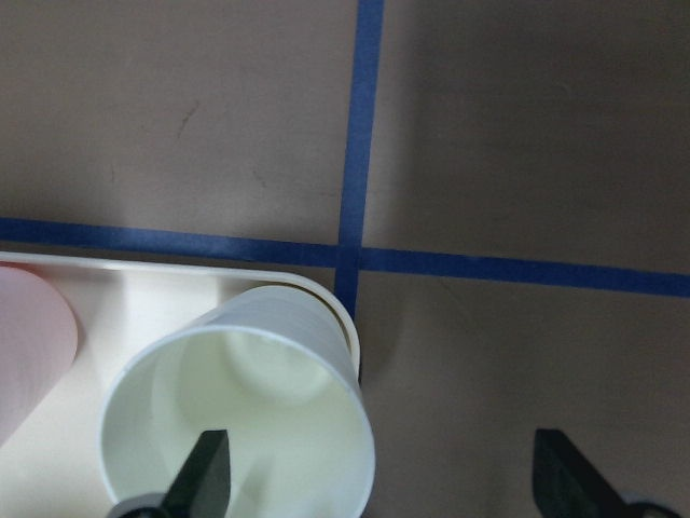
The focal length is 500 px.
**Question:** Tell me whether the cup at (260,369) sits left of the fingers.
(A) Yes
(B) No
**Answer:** (A)

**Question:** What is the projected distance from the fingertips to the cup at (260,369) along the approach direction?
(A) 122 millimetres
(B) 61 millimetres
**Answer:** (B)

